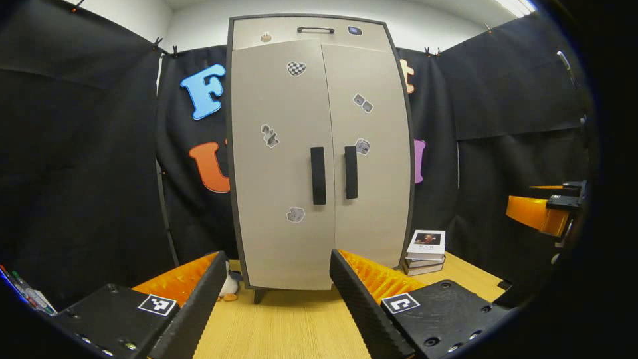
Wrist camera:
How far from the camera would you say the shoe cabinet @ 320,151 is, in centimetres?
46.2
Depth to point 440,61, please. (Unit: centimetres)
105.6
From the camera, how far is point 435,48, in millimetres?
1087
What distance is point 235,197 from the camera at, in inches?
18.7
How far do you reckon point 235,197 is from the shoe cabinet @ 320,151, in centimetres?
23.3
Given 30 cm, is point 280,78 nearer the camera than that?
No.
